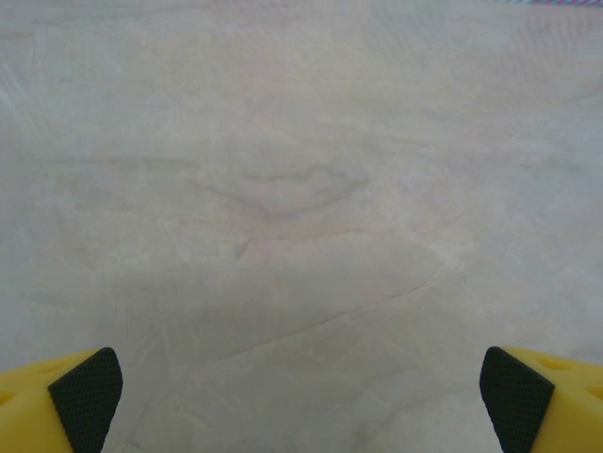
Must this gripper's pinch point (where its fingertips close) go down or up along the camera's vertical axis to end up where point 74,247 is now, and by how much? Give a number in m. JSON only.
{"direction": "up", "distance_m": 0.026}

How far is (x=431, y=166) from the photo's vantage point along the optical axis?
0.737 ft

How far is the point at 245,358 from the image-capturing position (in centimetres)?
15.4

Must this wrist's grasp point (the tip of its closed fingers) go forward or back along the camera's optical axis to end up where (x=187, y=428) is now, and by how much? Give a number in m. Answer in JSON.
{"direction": "forward", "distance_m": 0.046}

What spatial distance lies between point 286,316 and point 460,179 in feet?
0.441

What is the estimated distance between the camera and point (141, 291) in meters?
0.167

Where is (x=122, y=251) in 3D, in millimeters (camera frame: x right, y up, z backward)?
(-84, -11, -177)

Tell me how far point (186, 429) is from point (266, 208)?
0.108m

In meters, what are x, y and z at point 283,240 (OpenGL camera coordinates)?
(-0.007, -0.006, -0.187)

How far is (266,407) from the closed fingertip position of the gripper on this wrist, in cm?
6.4

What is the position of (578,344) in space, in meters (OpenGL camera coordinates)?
(0.130, -0.054, -0.168)

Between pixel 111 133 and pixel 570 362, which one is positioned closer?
pixel 570 362

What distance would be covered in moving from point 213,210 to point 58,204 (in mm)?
79

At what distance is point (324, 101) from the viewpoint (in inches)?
9.91

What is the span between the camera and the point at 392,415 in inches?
5.76

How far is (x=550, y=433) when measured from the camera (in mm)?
69

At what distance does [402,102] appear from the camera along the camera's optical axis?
10.13 inches

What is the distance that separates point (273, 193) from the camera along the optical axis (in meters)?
0.203

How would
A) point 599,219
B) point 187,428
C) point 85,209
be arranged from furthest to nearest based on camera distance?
1. point 599,219
2. point 85,209
3. point 187,428

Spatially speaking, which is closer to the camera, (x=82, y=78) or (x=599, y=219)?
(x=599, y=219)

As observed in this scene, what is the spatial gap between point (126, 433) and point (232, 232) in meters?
0.095

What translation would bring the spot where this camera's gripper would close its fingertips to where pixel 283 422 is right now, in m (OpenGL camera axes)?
(-0.006, -0.040, -0.049)

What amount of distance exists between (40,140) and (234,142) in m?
0.112

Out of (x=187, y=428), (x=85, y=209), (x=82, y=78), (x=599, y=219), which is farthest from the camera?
(x=82, y=78)

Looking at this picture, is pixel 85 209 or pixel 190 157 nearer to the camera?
pixel 85 209

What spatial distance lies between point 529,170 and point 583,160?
0.137 feet

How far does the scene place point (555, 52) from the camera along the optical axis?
0.311 m
